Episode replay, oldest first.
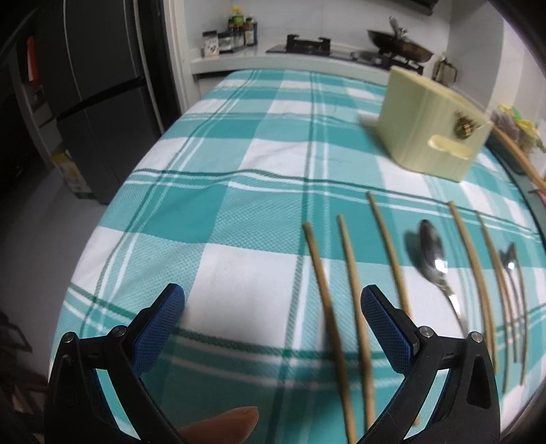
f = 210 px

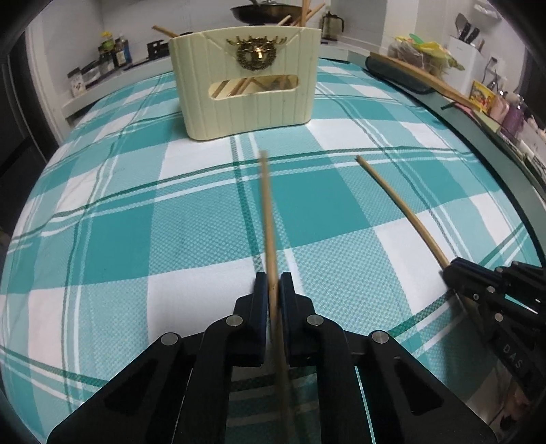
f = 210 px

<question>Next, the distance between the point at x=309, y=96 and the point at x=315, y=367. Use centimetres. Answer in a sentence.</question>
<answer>The straight-line distance between the point at x=309, y=96 and the point at x=315, y=367 is 25.9 centimetres.</answer>
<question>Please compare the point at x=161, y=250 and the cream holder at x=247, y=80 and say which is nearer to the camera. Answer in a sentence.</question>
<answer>Weighing the point at x=161, y=250 against the cream holder at x=247, y=80 for camera distance, the nearer is the point at x=161, y=250.</answer>
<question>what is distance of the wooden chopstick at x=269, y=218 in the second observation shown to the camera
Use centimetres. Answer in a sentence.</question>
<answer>Relative to the camera, the wooden chopstick at x=269, y=218 in the second observation shown sits at a depth of 15.5 centimetres.</answer>
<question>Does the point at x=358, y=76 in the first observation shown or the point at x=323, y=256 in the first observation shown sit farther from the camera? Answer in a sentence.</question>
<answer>From the camera's viewpoint, the farther of the point at x=358, y=76 in the first observation shown and the point at x=323, y=256 in the first observation shown is the point at x=358, y=76 in the first observation shown.</answer>
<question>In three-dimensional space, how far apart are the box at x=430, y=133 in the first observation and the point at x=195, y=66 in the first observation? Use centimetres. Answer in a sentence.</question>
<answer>Measured in 3D, the distance from the box at x=430, y=133 in the first observation to the point at x=195, y=66 in the first observation is 72.2 centimetres.</answer>
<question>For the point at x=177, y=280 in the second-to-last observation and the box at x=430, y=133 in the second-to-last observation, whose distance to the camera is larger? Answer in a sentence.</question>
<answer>From the camera's viewpoint, the farther of the point at x=177, y=280 in the second-to-last observation and the box at x=430, y=133 in the second-to-last observation is the box at x=430, y=133 in the second-to-last observation.</answer>
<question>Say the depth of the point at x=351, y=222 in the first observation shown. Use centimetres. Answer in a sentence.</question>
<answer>Judging by eye, the point at x=351, y=222 in the first observation shown is 19.2 centimetres from the camera.</answer>
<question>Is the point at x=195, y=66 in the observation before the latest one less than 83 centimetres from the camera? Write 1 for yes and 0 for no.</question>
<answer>1</answer>
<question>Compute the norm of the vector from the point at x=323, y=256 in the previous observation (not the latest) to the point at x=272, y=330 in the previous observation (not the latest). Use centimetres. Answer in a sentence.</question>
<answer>The segment joining the point at x=323, y=256 in the previous observation (not the latest) and the point at x=272, y=330 in the previous observation (not the latest) has a length of 7.3 centimetres.</answer>
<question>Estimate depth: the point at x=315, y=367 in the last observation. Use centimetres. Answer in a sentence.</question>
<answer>The camera sees the point at x=315, y=367 in the last observation at a depth of 9.7 centimetres.</answer>
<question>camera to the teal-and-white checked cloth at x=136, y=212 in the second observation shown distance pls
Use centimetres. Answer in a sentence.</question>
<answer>The teal-and-white checked cloth at x=136, y=212 in the second observation shown appears at a camera distance of 16.0 centimetres.</answer>
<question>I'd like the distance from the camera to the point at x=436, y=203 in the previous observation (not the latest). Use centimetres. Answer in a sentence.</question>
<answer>Relative to the camera, the point at x=436, y=203 in the previous observation (not the latest) sits at a depth of 21.1 centimetres.</answer>
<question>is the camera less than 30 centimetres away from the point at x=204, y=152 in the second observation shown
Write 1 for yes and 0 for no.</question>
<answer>1</answer>
